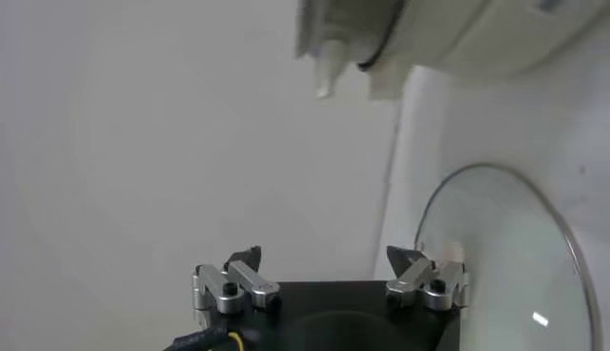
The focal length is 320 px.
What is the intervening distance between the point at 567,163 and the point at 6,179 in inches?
34.51

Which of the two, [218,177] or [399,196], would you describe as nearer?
[399,196]

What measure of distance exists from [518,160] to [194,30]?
1.861 ft

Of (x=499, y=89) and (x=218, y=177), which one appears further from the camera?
(x=218, y=177)

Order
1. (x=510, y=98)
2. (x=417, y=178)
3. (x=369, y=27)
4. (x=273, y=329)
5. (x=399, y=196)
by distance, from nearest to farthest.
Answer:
(x=273, y=329), (x=369, y=27), (x=510, y=98), (x=417, y=178), (x=399, y=196)

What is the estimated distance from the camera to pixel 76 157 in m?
0.62

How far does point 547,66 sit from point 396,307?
25.3 centimetres

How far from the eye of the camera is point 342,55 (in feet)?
0.87

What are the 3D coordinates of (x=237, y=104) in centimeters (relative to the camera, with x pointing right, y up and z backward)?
(-13.3, 15.0, -61.8)

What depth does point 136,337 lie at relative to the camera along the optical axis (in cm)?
69.9

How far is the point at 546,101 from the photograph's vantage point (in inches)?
10.34

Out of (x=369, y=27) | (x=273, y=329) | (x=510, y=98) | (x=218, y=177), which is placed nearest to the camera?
(x=273, y=329)

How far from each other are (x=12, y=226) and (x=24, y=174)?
114mm

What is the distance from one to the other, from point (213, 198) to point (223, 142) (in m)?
0.12

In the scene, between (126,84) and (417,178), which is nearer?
(417,178)

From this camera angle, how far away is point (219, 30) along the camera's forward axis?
59.0 centimetres

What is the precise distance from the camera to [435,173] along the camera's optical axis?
456mm

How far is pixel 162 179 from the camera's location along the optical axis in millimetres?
637

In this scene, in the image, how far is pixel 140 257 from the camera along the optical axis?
665 millimetres

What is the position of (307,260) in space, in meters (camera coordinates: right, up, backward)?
(0.005, -0.174, -0.686)

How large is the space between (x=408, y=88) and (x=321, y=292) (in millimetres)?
510

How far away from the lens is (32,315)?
2.206 feet

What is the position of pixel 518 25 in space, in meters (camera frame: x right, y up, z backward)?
(0.148, 0.108, -0.216)
